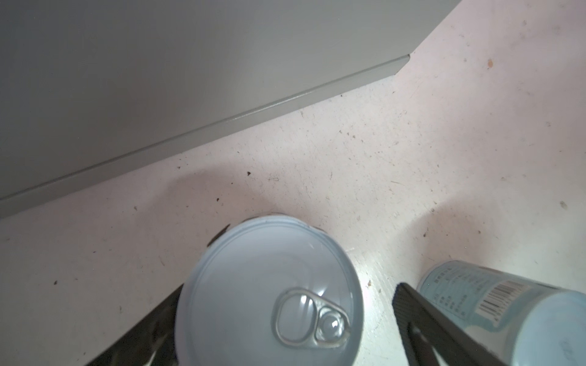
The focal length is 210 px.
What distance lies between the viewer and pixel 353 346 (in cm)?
8.7

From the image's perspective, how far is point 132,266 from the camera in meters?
0.13

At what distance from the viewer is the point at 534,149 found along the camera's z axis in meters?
0.19

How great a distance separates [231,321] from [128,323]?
0.10m

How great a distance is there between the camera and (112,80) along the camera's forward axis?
6.9 centimetres

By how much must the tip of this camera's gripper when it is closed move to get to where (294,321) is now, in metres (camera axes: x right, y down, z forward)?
(0.000, 0.004, -0.010)

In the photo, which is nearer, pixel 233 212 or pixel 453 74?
pixel 233 212

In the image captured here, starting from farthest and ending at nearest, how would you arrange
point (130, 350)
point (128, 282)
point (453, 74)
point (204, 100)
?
point (453, 74)
point (128, 282)
point (204, 100)
point (130, 350)

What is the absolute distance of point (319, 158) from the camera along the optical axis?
15.6 centimetres

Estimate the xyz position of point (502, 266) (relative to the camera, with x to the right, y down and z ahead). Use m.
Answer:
(0.171, 0.067, 0.168)

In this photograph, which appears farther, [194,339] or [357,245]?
[357,245]

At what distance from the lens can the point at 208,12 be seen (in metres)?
0.06

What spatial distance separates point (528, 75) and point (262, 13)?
269mm

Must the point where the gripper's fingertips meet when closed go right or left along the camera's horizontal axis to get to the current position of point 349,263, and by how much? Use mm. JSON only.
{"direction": "right", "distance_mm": 25}

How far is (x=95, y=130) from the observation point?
8.9 centimetres

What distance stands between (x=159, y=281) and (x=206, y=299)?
0.248ft

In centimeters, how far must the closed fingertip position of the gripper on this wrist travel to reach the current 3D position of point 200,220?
8.2

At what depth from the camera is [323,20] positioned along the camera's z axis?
83mm

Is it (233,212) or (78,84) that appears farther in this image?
(233,212)

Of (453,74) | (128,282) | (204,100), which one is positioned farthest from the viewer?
(453,74)

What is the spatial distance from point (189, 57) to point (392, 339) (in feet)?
0.66

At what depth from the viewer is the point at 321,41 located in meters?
0.10

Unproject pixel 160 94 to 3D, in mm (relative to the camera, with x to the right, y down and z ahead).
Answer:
(-56, -33, 85)

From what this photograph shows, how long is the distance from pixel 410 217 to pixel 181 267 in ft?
0.56

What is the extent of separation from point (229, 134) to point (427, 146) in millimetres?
160

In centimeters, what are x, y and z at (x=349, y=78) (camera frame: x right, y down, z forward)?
(4.0, -6.8, 14.8)

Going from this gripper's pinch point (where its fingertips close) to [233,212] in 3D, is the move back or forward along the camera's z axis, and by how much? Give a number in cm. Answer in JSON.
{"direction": "forward", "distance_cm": 4.9}
